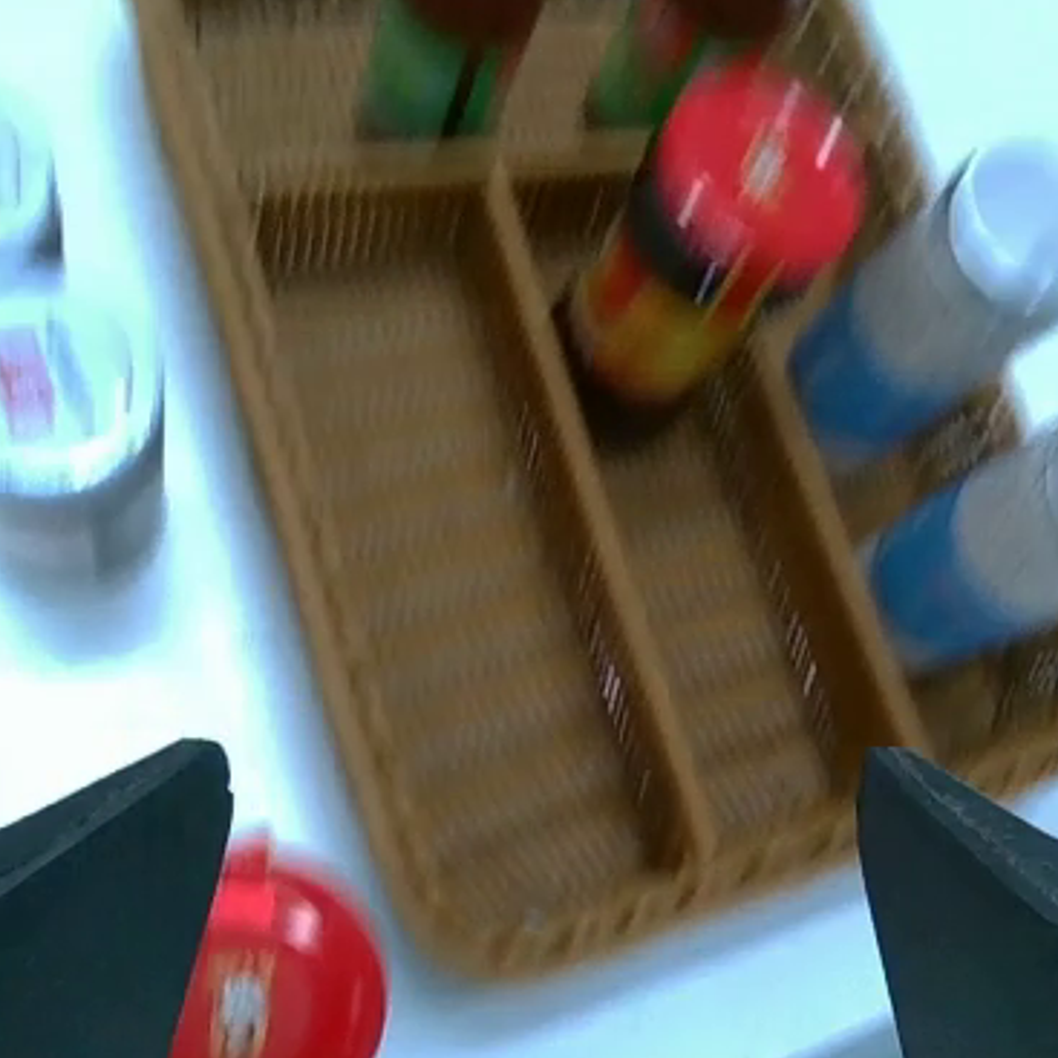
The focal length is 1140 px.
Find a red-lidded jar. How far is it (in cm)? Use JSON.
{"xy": [745, 206], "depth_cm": 31.6}
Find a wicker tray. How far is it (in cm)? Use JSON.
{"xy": [609, 676], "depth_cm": 39.6}
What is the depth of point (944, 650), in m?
0.430
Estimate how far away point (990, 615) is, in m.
0.393
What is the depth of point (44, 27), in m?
0.406
